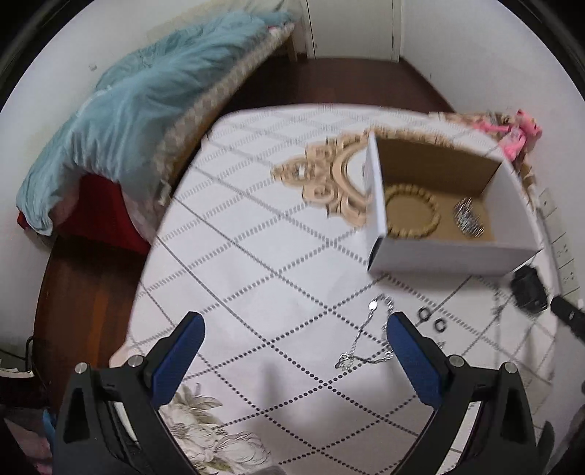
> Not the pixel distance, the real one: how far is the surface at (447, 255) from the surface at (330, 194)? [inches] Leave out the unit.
6
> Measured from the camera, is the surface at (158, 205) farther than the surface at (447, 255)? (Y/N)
Y
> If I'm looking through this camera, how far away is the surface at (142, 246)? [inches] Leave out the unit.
19
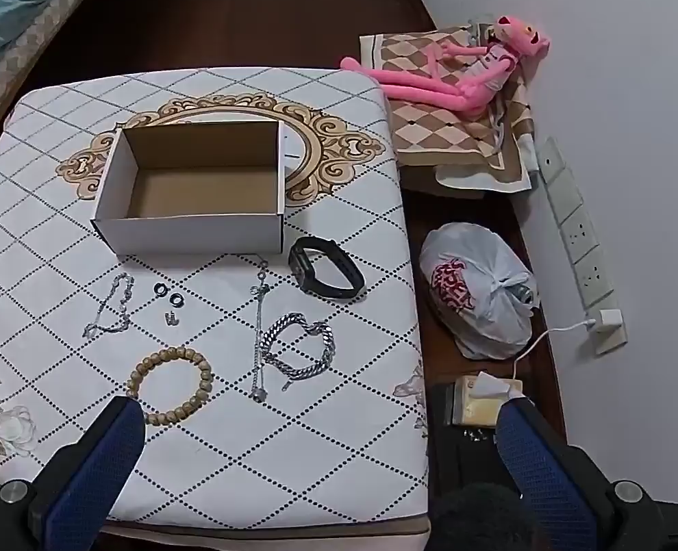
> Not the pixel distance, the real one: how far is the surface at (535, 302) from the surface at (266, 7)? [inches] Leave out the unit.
58
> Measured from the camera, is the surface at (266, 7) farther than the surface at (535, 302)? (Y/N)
Y
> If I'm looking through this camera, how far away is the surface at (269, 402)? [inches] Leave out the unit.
14
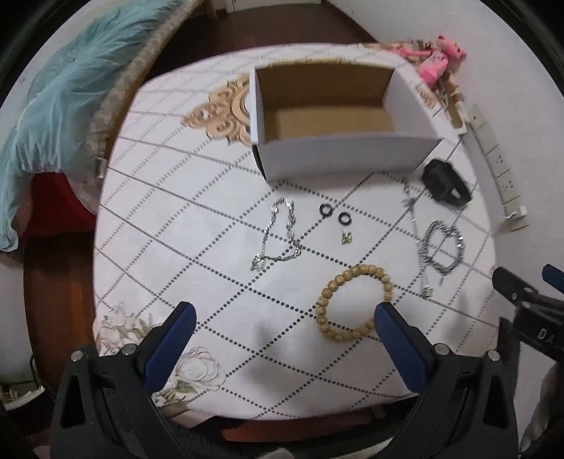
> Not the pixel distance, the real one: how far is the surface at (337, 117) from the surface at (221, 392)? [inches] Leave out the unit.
14
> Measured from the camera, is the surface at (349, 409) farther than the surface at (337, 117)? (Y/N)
N
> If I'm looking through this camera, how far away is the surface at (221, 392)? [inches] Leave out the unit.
7
